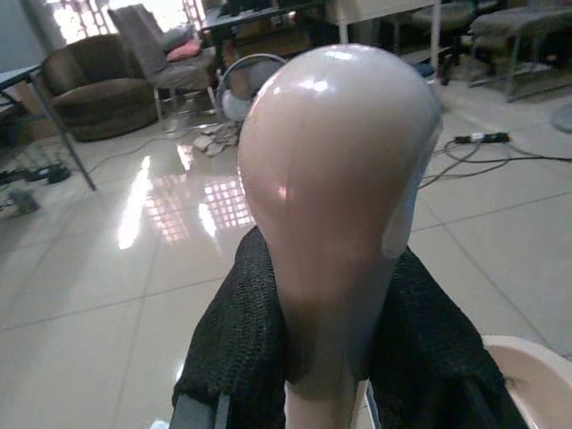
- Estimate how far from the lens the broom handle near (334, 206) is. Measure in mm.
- 70 mm.
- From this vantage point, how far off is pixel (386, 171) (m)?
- It's about 0.07 m away.
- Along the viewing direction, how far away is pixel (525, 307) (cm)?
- Pixel (525, 307) sits about 89 cm away.
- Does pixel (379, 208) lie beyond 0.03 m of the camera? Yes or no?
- yes
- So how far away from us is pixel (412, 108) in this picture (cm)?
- About 7 cm from the camera.
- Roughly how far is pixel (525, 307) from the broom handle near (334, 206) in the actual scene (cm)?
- Around 103 cm.
